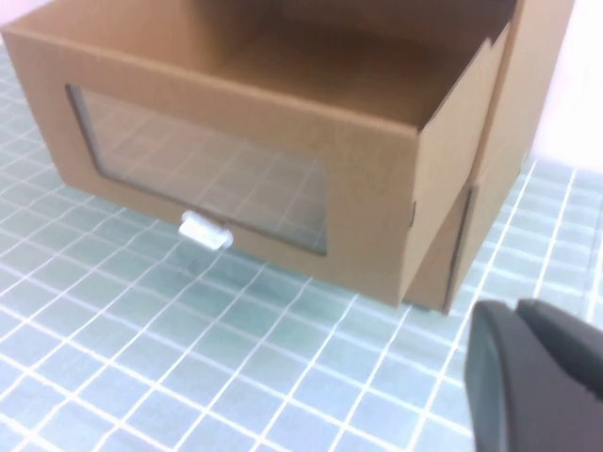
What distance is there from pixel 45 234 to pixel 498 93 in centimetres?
46.7

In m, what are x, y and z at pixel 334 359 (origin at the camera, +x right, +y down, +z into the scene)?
(0.034, 0.105, 0.469)

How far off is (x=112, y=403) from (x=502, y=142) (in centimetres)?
36.7

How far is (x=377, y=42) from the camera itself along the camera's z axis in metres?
0.602

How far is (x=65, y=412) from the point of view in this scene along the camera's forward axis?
0.426 metres

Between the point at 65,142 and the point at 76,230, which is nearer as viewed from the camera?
the point at 65,142

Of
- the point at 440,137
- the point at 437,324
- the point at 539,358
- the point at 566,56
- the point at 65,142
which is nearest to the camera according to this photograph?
the point at 539,358

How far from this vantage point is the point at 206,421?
1.381 ft

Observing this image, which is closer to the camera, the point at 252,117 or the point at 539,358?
the point at 539,358

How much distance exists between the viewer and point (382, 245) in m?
0.304

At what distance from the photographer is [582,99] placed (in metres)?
0.678

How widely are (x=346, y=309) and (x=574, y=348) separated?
427mm

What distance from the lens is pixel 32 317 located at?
0.507 metres

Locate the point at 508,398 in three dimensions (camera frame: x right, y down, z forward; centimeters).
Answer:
(2.9, 2.3, 7.9)

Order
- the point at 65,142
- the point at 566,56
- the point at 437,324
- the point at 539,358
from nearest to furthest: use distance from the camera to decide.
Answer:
the point at 539,358
the point at 65,142
the point at 437,324
the point at 566,56

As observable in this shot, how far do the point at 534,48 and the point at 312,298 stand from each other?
278 mm

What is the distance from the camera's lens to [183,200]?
37.9cm

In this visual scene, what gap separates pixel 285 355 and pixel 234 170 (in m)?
0.196

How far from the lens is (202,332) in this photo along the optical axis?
1.614 feet

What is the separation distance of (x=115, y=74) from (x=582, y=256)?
1.594 feet

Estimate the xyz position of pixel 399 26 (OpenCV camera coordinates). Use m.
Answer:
(0.108, -0.211, 0.588)

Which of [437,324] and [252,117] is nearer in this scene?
[252,117]

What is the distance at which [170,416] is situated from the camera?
424mm
